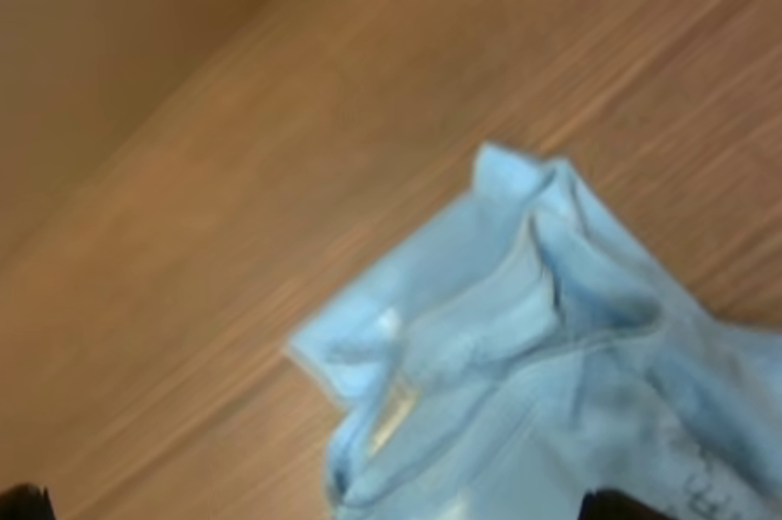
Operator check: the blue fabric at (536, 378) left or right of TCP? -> right
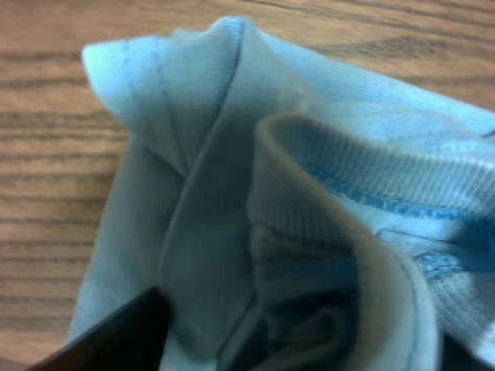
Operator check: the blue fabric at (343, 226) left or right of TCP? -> right
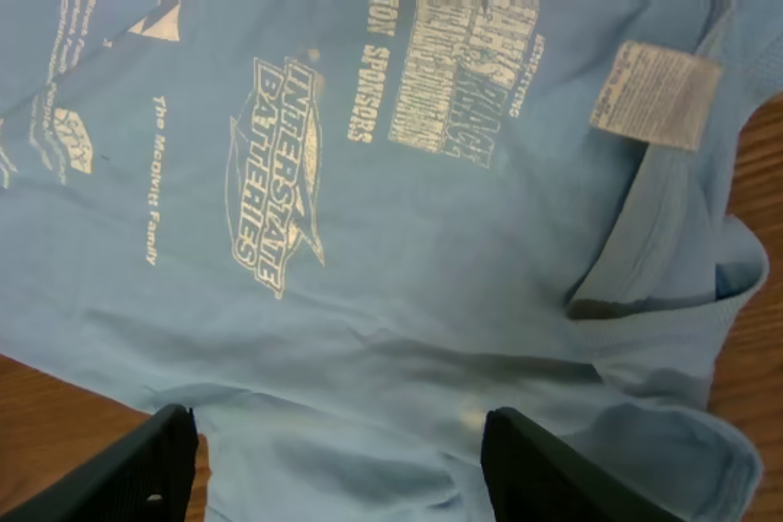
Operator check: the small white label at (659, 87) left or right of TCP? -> right
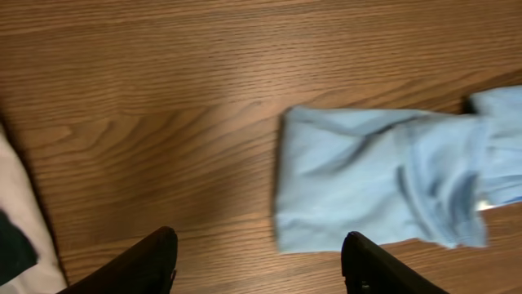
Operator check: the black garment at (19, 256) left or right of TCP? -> left
